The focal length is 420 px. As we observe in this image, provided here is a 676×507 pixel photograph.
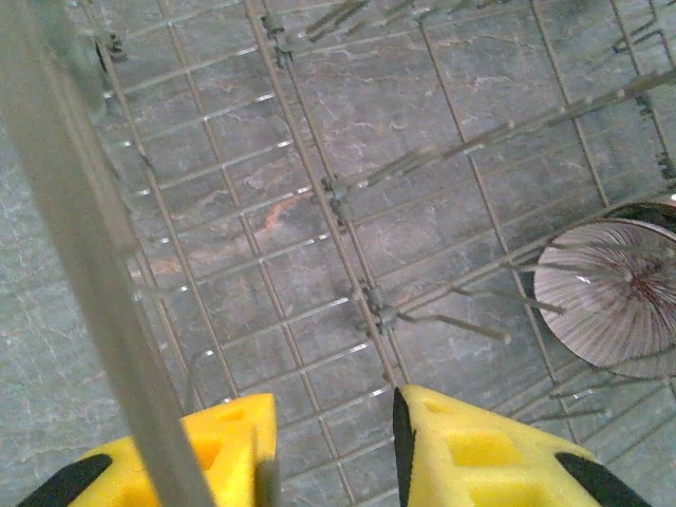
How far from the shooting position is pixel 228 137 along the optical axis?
0.287 metres

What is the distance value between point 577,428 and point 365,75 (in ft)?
1.113

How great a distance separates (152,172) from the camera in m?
0.270

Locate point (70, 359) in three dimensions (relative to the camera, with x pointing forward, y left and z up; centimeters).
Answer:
(24.5, 15.6, -6.3)

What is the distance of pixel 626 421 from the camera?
14.31 inches

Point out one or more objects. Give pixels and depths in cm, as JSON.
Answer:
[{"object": "rack floor", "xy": [318, 180], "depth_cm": 30.4}, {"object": "striped bowl", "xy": [613, 297], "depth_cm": 30.9}]

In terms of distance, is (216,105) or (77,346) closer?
(77,346)

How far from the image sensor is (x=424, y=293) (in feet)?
1.046

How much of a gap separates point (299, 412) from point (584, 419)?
0.817 ft

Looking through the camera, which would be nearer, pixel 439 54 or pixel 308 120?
pixel 308 120

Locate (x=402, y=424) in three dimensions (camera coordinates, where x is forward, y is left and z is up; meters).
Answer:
(0.081, -0.014, -0.033)

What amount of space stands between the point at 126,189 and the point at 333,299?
15.5 cm

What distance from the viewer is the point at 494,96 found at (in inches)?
14.12

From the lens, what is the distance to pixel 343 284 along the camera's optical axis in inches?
11.83

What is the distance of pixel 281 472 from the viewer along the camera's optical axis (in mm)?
274

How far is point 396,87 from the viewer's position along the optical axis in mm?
331

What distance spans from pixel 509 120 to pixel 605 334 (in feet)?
0.625

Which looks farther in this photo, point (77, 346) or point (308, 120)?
point (308, 120)
